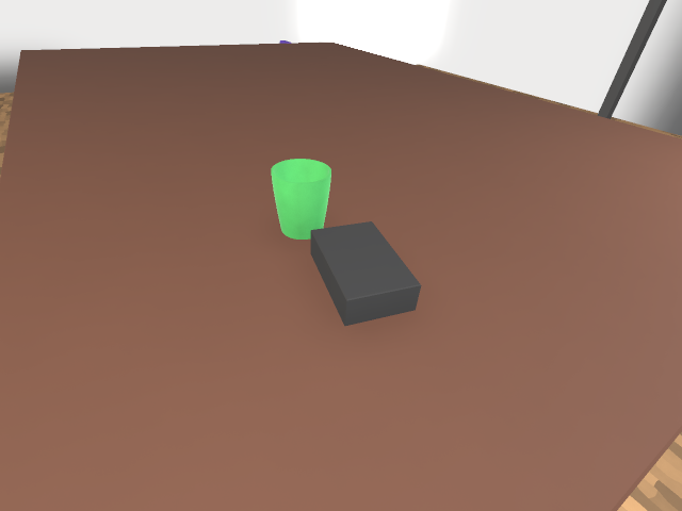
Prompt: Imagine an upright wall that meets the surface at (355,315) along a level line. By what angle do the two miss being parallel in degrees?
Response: 0

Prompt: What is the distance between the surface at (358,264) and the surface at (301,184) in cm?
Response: 9.3

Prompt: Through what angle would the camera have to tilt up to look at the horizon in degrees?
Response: 37

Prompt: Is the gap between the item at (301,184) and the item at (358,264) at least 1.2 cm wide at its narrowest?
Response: Yes

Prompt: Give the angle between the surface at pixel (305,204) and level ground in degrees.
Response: 84

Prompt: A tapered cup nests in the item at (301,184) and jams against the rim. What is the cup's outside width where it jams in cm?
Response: 5.4

